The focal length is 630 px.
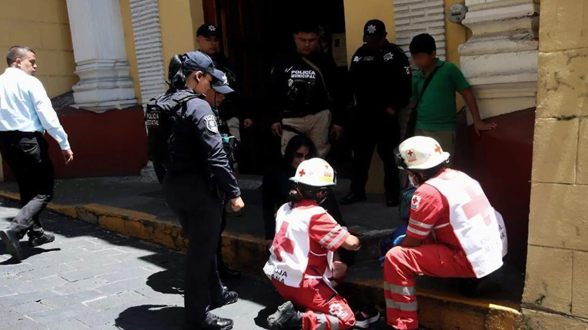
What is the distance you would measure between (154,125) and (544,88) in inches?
85.0

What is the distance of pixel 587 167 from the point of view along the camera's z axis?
3047mm

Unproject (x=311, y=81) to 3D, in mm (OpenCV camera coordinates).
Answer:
(156, -728, 5566)

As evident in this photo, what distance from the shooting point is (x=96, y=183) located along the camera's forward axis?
325 inches

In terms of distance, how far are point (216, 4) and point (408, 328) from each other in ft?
17.1

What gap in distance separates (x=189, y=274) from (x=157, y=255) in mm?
1871

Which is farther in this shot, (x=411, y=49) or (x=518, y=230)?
(x=411, y=49)

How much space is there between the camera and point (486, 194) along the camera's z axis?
4559 millimetres

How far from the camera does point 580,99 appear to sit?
3.07 meters

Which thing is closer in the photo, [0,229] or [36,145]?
[36,145]

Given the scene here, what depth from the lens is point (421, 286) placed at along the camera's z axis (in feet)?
12.7

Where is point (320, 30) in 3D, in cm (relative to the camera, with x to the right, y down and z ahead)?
(28, -142, 673)

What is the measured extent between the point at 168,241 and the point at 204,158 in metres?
2.31

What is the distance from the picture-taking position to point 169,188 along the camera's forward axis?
3.79 m

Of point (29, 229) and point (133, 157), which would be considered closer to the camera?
point (29, 229)

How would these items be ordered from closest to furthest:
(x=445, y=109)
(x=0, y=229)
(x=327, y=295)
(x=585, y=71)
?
1. (x=585, y=71)
2. (x=327, y=295)
3. (x=445, y=109)
4. (x=0, y=229)

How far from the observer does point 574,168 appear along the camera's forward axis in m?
3.09

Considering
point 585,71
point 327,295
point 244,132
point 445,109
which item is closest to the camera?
point 585,71

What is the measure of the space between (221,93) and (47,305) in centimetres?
186

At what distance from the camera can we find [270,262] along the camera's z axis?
397 cm

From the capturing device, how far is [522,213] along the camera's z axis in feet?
13.5

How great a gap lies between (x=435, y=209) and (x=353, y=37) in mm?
3003

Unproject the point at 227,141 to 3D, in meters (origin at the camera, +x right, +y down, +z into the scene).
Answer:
(-0.43, -0.15, 4.07)
